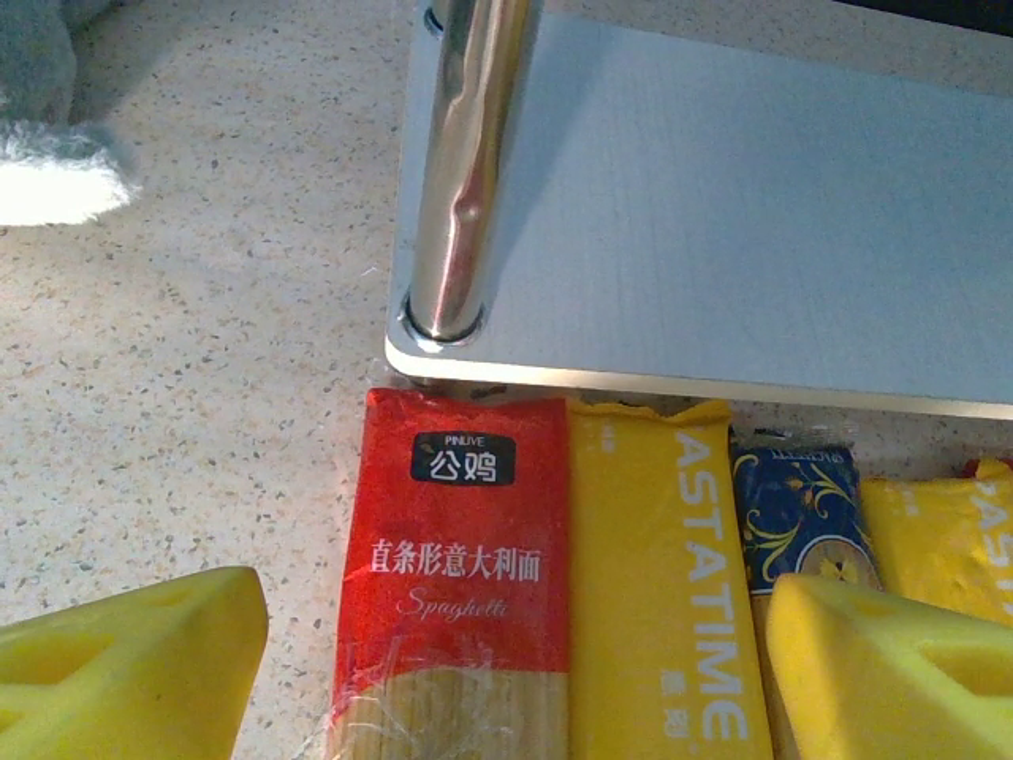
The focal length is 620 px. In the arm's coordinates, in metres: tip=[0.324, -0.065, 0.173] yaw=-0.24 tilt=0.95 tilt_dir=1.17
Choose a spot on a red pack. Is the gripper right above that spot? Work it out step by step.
Red pack: at (451, 621)
Spot straight below the gripper: (430, 649)
Gap right in the picture ≈ 0.007 m
Gap up in the picture ≈ 0.009 m
Picture right, in the arm's axes = (cos(yaw), sin(yaw)) = (cos(-0.24), sin(-0.24)) = (0.971, -0.238)
Picture up, in the arm's axes = (-sin(yaw), cos(yaw)) = (0.238, 0.971)
Move = gap right × picture right + gap up × picture up = 0.007 × (0.971, -0.238) + 0.009 × (0.238, 0.971) = (0.009, 0.007) m
New position = tip + move = (0.324, -0.065) + (0.009, 0.007) = (0.333, -0.058) m
Length of the move = √(0.009² + 0.007²) = 0.011 m
Lined up (within 0.02 m)? 0.011 < 0.02, so yes
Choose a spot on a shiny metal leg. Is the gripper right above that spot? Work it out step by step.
Shiny metal leg: at (483, 30)
Spot straight below the gripper: (430, 649)
Gap right in the picture ≈ -0.010 m, ignoring height (the point only appears right of the landing spot because of the viewpoint)
Gap up in the picture ≈ 0.112 m
Picture right, in the arm's axes = (cos(yaw), sin(yaw)) = (cos(-0.24), sin(-0.24)) = (0.971, -0.238)
Picture up, in the arm's axes = (-sin(yaw), cos(yaw)) = (0.238, 0.971)
Move = gap right × picture right + gap up × picture up = -0.010 × (0.971, -0.238) + 0.112 × (0.238, 0.971) = (0.017, 0.111) m
New position = tip + move = (0.324, -0.065) + (0.017, 0.111) = (0.341, 0.046) m
Length of the move = √(0.017² + 0.111²) = 0.112 m
Lined up (within 0.02 m)? 0.112 ≥ 0.02, so no
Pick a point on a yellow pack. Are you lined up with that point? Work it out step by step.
Yellow pack: at (667, 687)
Spot straight below the gripper: (430, 649)
Gap right in the picture ≈ 0.086 m
Gap up in the picture ≈ -0.011 m
Picture right, in the arm's axes = (cos(yaw), sin(yaw)) = (cos(-0.24), sin(-0.24)) = (0.971, -0.238)
Picture up, in the arm's axes = (-sin(yaw), cos(yaw)) = (0.238, 0.971)
Move = gap right × picture right + gap up × picture up = 0.086 × (0.971, -0.238) + (-0.011) × (0.238, 0.971) = (0.081, -0.031) m
New position = tip + move = (0.324, -0.065) + (0.081, -0.031) = (0.405, -0.096) m
Length of the move = √(0.081² + (-0.031)²) = 0.087 m
Lined up (within 0.02 m)? 0.087 ≥ 0.02, so no
